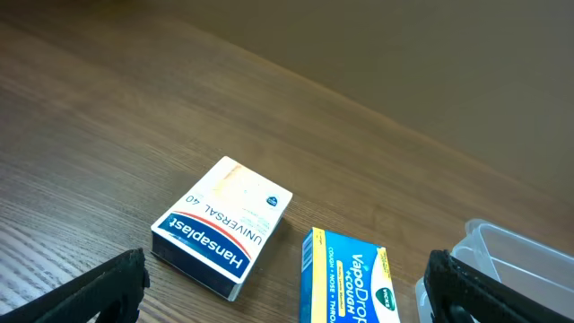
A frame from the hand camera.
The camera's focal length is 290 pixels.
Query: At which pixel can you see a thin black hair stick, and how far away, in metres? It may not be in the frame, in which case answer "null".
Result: null
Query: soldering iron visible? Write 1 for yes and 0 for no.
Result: 0
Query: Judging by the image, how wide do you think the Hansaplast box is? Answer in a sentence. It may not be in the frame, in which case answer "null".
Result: A grasp on the Hansaplast box requires a jaw opening of about 0.077 m.
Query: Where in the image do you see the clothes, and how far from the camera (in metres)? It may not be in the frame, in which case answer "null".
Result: null
